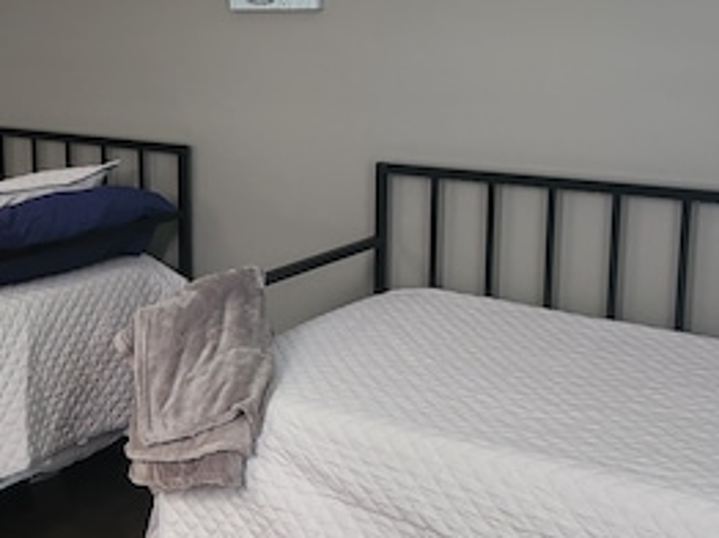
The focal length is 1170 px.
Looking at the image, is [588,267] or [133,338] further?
[588,267]

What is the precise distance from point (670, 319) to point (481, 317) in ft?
1.39

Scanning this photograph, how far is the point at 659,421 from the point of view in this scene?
203 cm

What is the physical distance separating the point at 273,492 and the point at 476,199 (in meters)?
1.03

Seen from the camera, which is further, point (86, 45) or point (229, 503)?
point (86, 45)

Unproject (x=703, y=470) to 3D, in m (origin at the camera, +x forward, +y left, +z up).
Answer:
(1.84, -0.52, -0.30)

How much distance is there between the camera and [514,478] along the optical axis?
1894 mm

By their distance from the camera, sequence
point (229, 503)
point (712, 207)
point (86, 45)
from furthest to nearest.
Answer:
point (86, 45) → point (712, 207) → point (229, 503)

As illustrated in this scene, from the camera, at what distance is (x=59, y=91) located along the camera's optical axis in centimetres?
349

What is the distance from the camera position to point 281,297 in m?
3.20

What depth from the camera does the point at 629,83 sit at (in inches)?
102

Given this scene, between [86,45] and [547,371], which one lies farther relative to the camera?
[86,45]

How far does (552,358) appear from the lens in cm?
234

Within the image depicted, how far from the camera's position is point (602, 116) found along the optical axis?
104 inches

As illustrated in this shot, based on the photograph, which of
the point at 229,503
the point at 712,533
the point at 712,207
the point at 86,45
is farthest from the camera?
the point at 86,45

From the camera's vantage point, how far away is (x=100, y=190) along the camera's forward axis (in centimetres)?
299

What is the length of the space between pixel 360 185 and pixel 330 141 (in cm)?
14

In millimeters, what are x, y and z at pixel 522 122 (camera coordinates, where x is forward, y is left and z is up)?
(2750, -378, 344)

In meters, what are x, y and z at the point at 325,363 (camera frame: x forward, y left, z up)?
(2.27, 0.07, -0.18)

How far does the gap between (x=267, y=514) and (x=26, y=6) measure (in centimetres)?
203

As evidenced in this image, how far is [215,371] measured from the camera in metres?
2.18

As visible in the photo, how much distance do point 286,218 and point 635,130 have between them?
0.98 metres

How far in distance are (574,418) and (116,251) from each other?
1481 millimetres
